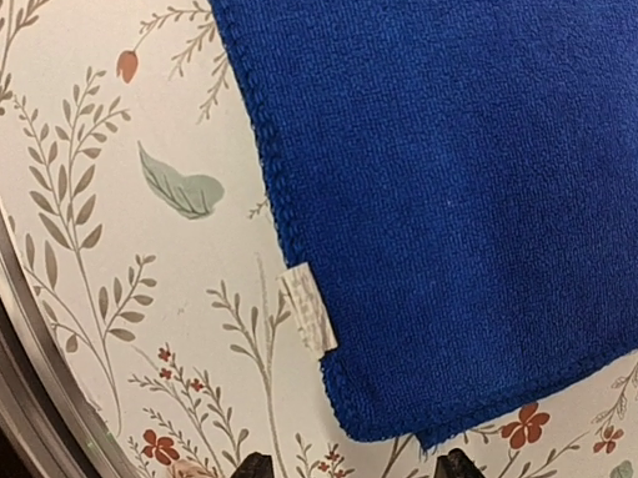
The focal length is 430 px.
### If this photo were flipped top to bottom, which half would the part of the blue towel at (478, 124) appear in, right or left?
right

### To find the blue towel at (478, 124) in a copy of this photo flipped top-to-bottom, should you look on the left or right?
right

